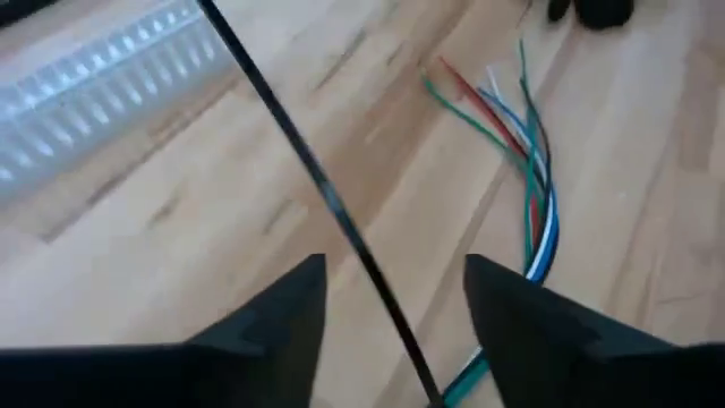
Query: To make the thin black strip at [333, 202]'s bounding box enclose the white slotted duct as well, do you extend it on the left or right side?
Result: Left.
Query: Does a rightward nudge carry the white slotted duct away from the centre or toward the centre of the image?
Result: Toward the centre.
Query: If this photo were turned upside down, which would then appear lower in it: the white slotted duct or the thin black strip?
Result: The white slotted duct.
Query: If you scatter-plot the objects' pixel coordinates on matplotlib's default y-up axes without inverting them, which of the white slotted duct or the thin black strip is plotted lower?
Result: The white slotted duct.
